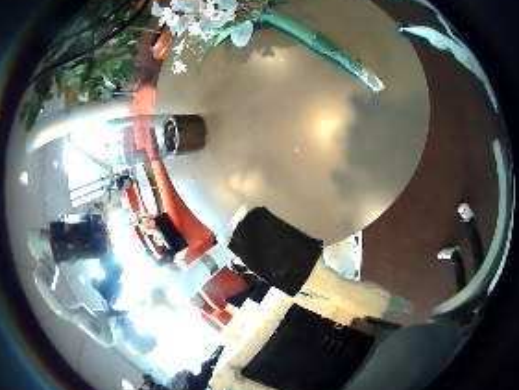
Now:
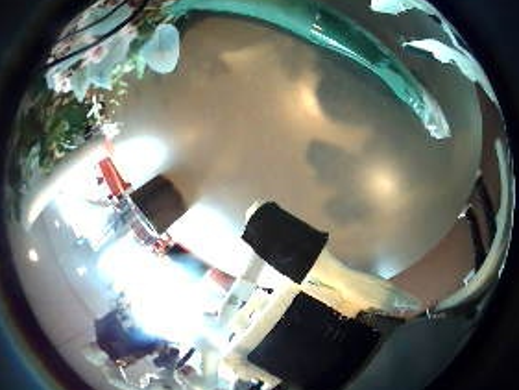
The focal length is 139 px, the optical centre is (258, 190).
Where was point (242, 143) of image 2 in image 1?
[269, 90]
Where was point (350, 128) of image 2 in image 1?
[325, 86]
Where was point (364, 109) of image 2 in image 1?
[333, 79]
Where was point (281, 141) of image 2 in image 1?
[290, 90]
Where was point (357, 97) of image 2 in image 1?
[330, 73]
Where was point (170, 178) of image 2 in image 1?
[204, 115]
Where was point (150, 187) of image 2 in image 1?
[187, 115]
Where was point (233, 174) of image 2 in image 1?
[256, 109]
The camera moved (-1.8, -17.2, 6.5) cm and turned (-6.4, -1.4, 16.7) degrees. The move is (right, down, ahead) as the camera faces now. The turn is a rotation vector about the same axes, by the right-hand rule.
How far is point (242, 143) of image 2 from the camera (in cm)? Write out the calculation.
Same point in image 1: (269, 90)
Lens distortion: too large to triangulate
Estimated depth ~ 15.3 cm
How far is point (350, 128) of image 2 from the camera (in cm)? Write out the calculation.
Same point in image 1: (325, 86)
Lens distortion: too large to triangulate
Estimated depth ~ 9.9 cm
